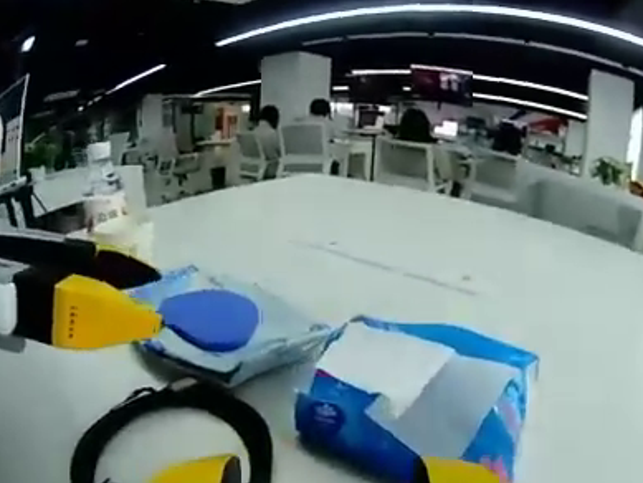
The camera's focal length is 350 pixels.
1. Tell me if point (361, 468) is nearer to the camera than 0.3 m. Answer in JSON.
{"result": true}
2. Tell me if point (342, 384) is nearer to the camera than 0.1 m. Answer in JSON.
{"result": false}
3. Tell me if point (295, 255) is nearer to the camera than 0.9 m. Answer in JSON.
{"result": true}
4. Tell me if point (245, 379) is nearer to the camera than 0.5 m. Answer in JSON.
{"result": true}
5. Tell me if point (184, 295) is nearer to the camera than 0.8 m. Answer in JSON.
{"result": true}
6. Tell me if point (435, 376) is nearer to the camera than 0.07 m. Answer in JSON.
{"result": false}
